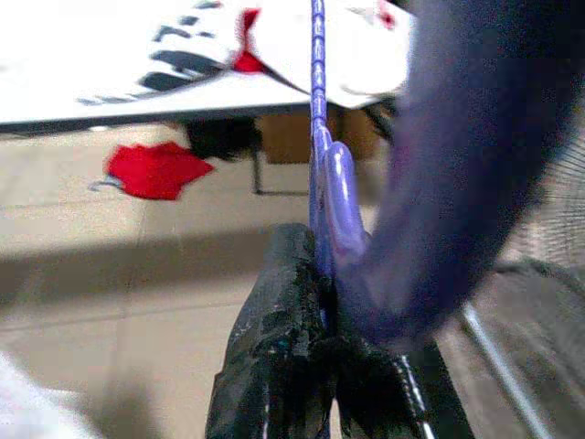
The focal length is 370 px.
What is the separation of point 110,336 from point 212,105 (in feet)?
2.62

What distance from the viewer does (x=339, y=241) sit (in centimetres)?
6.8

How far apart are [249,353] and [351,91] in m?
0.42

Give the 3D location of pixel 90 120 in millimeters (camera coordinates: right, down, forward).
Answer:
(-213, -102, 391)

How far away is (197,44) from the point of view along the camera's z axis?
45.5 cm

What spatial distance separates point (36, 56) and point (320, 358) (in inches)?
26.14

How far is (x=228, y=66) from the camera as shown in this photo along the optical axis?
1.616ft

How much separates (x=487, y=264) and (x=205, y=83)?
471 millimetres

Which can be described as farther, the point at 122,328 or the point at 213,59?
the point at 122,328

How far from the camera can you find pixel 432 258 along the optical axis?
2.17 inches

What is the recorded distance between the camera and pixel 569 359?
51.2 cm

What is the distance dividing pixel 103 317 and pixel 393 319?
1.11m

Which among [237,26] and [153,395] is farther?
[153,395]

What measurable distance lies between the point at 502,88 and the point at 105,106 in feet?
1.44

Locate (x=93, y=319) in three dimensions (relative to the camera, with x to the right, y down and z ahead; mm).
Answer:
(-534, 280, 997)

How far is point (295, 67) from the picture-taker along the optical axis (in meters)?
0.46

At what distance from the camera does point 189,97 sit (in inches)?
17.07

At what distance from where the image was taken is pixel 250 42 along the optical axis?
489 millimetres

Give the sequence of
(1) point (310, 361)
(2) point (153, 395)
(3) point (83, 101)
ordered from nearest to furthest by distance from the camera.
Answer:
(1) point (310, 361) < (3) point (83, 101) < (2) point (153, 395)

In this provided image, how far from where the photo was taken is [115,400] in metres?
0.84

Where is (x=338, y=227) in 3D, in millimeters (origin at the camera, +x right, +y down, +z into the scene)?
(9, 2, 69)

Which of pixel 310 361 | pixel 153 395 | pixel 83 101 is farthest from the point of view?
pixel 153 395
